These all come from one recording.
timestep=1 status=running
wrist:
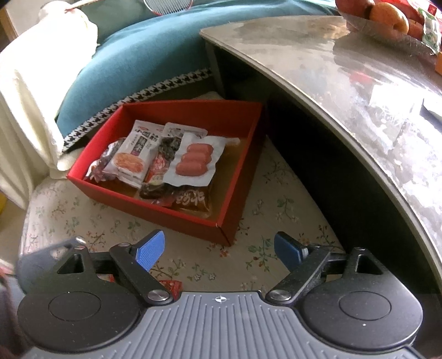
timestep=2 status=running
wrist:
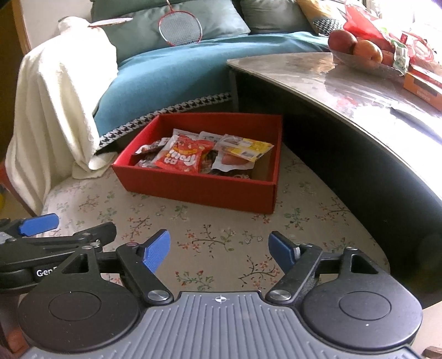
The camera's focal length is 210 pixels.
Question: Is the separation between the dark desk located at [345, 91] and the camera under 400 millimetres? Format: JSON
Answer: {"estimate": true}

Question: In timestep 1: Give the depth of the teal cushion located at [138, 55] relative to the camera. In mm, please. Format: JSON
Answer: {"estimate_mm": 312}

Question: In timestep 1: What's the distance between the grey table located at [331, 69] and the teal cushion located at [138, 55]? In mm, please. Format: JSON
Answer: {"estimate_mm": 336}

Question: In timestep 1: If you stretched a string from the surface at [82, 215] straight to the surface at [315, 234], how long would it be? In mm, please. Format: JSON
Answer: {"estimate_mm": 366}

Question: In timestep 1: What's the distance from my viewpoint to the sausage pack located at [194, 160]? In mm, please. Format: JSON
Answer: {"estimate_mm": 261}

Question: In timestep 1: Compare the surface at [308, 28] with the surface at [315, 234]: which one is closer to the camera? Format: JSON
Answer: {"estimate": "surface at [315, 234]"}

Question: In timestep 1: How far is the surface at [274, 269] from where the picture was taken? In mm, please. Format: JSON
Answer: {"estimate_mm": 217}

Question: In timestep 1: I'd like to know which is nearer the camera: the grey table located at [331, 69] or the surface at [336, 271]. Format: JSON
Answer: {"estimate": "surface at [336, 271]"}

